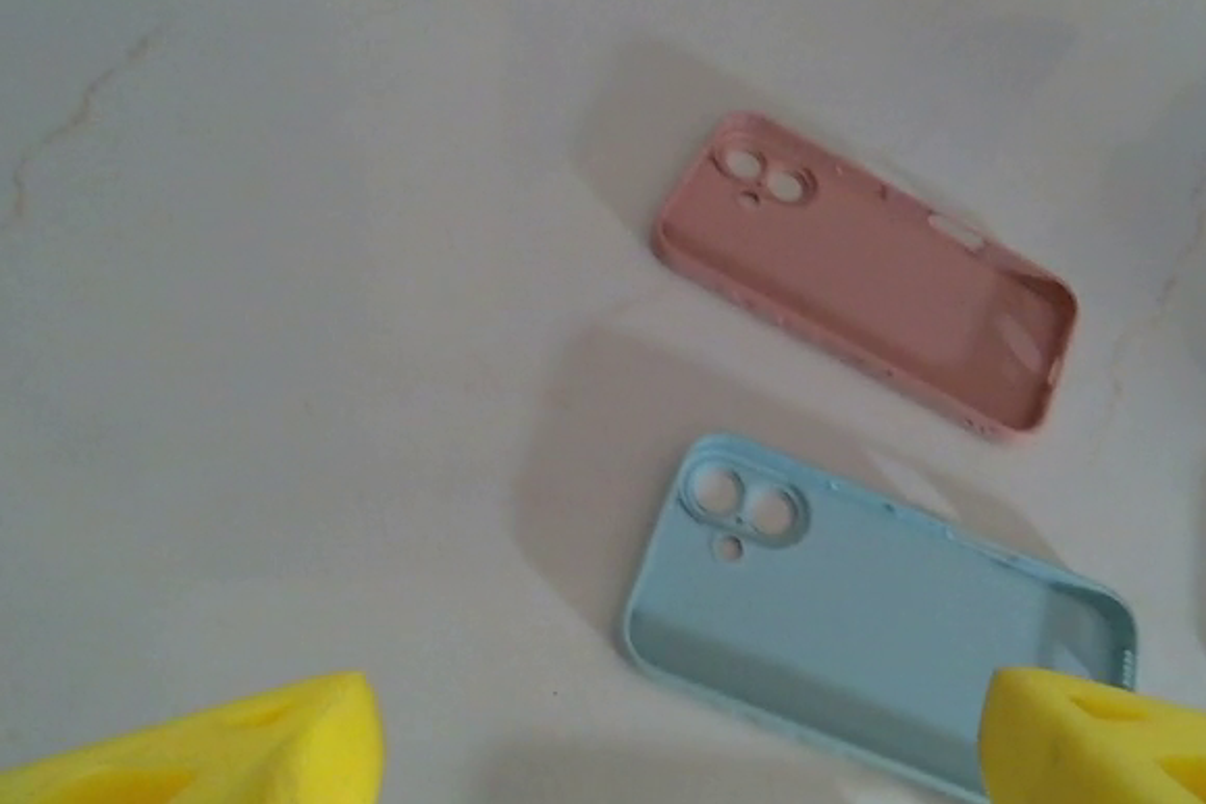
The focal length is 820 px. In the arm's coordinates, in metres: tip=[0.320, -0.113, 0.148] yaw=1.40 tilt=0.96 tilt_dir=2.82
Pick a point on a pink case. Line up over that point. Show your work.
Pink case: at (782, 227)
Spot straight below the gripper: (575, 786)
Gap right in the image ≈ 0.066 m
Gap up in the image ≈ 0.186 m
Image right, in the arm's axes = (cos(yaw), sin(yaw)) = (cos(1.40), sin(1.40)) = (0.170, 0.985)
Image up, in the arm's axes = (-sin(yaw), cos(yaw)) = (-0.985, 0.170)
Move = gap right × image right + gap up × image up = 0.066 × (0.170, 0.985) + 0.186 × (-0.985, 0.170) = (-0.172, 0.097) m
Goal = tip + move = (0.320, -0.113) + (-0.172, 0.097) = (0.148, -0.016) m
Distance to move = √((-0.172)² + 0.097²) = 0.197 m
Lined up before moving (within 0.02 m)? 0.197 ≥ 0.02, so no
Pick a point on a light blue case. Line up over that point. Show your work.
Light blue case: at (857, 628)
Spot straight below the gripper: (575, 786)
Gap right in the image ≈ 0.081 m
Gap up in the image ≈ 0.043 m
Image right, in the arm's axes = (cos(yaw), sin(yaw)) = (cos(1.40), sin(1.40)) = (0.170, 0.985)
Image up, in the arm's axes = (-sin(yaw), cos(yaw)) = (-0.985, 0.170)
Move = gap right × image right + gap up × image up = 0.081 × (0.170, 0.985) + 0.043 × (-0.985, 0.170) = (-0.029, 0.087) m
Goal = tip + move = (0.320, -0.113) + (-0.029, 0.087) = (0.291, -0.026) m
Distance to move = √((-0.029)² + 0.087²) = 0.092 m
Lined up before moving (within 0.02 m)? 0.092 ≥ 0.02, so no
